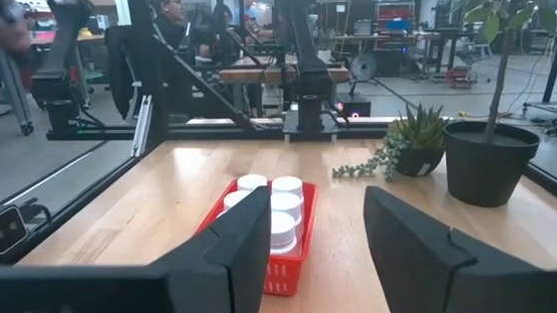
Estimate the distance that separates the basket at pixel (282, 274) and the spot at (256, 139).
49.9 centimeters.
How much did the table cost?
Can't tell from the photo
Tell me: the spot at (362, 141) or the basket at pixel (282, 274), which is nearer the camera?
The basket at pixel (282, 274).
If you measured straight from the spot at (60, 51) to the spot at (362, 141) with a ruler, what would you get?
70.3 centimeters.
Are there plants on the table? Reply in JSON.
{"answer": "yes"}
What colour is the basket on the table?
Red
